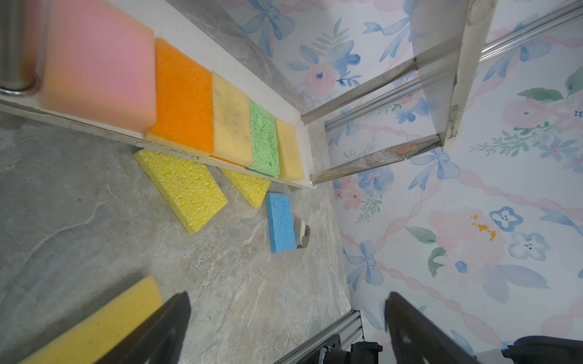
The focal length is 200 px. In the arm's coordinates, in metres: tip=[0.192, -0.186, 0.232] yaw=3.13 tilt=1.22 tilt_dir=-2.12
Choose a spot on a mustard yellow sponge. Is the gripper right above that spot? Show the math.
Mustard yellow sponge: at (94, 321)
Going straight down, the gripper lands at: (118, 297)
Error right in the image ≈ -0.013 m
Error up in the image ≈ -0.018 m
Image right, in the arm's axes = (cos(yaw), sin(yaw)) = (cos(3.13), sin(3.13)) = (-1.000, 0.012)
Image up, in the arm's axes = (-sin(yaw), cos(yaw)) = (-0.012, -1.000)
Move = error right × image right + error up × image up = -0.013 × (-1.000, 0.012) + (-0.018) × (-0.012, -1.000) = (0.013, 0.018) m
Goal = tip + move = (0.192, -0.186) + (0.013, 0.018) = (0.205, -0.168) m
Distance to move = √(0.013² + 0.018²) = 0.022 m
Lined up (within 0.02 m)? 0.022 ≥ 0.02, so no
